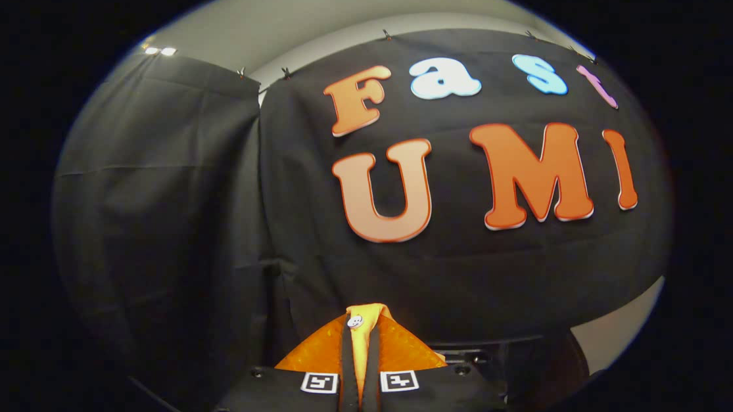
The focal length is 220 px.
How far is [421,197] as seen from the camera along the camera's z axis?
2.053ft

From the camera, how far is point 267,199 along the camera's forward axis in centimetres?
74.7

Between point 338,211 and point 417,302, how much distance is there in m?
0.444

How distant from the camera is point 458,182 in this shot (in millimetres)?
581

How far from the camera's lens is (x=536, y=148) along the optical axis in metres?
0.478

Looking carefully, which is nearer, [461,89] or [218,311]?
[218,311]

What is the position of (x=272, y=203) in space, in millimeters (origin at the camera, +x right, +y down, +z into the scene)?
(-351, -17, 756)

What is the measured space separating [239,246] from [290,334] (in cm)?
42.7

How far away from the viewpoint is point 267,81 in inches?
39.65

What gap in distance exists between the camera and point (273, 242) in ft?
2.366

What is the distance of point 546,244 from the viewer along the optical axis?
17.65 inches

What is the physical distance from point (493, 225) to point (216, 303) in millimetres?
874

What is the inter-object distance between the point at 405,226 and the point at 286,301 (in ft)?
1.728

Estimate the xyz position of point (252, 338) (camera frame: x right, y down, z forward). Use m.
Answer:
(-0.394, 0.509, 0.523)

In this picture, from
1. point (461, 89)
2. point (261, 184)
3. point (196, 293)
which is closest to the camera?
point (196, 293)

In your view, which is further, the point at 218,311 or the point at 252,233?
the point at 252,233

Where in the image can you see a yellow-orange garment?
(366, 336)

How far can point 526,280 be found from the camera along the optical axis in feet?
1.520
